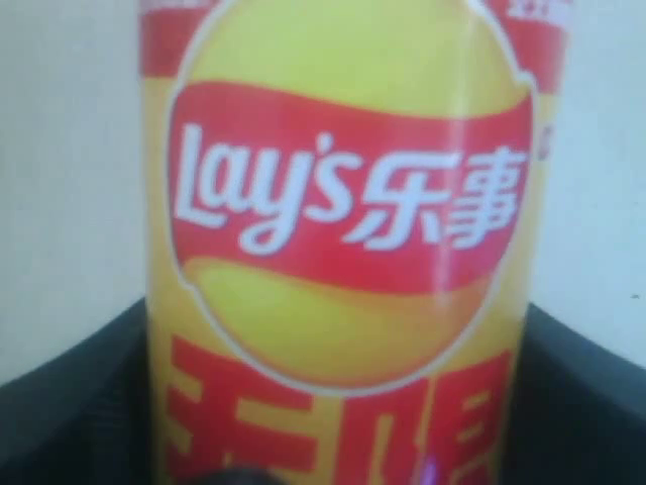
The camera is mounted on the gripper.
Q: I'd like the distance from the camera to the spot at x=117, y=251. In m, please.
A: about 0.175 m
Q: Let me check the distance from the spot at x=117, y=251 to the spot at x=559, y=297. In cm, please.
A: about 15.5 cm
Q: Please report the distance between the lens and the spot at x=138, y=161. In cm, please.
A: about 16.9 cm
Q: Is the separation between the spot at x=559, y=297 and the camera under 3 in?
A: no
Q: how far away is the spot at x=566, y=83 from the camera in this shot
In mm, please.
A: about 159 mm
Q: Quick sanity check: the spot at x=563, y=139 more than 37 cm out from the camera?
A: no
